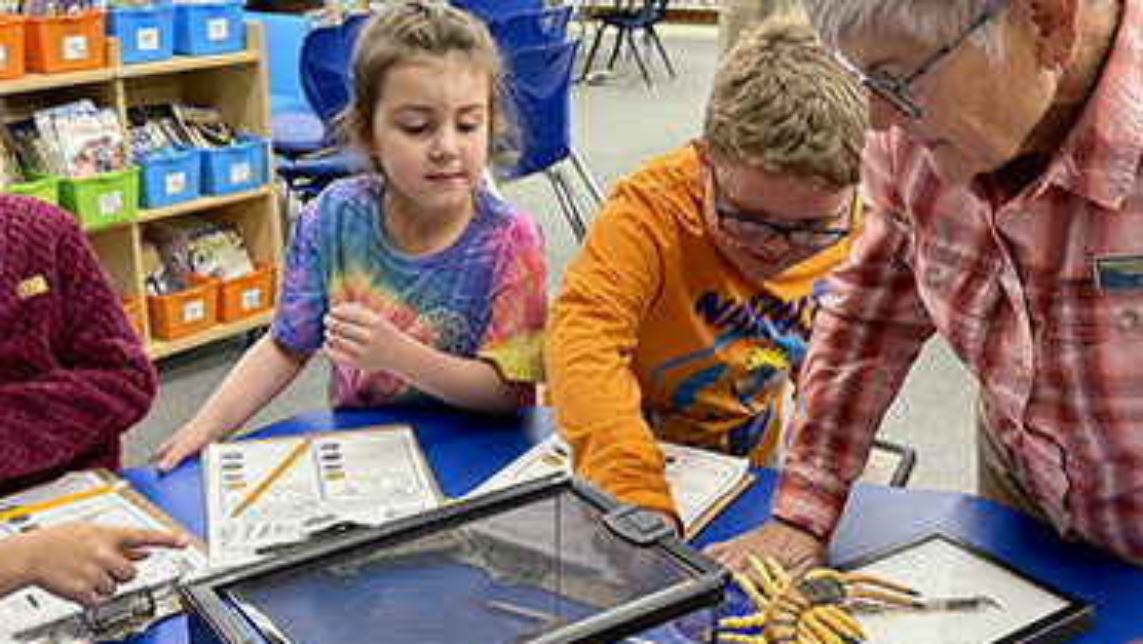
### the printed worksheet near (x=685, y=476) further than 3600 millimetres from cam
no

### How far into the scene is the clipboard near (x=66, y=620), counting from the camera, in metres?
1.280 metres

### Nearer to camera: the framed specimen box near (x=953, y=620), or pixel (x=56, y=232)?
the framed specimen box near (x=953, y=620)

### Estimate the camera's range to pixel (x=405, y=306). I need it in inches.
71.5 inches

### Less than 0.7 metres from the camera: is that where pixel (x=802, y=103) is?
no

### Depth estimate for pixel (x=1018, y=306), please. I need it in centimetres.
130.6 centimetres

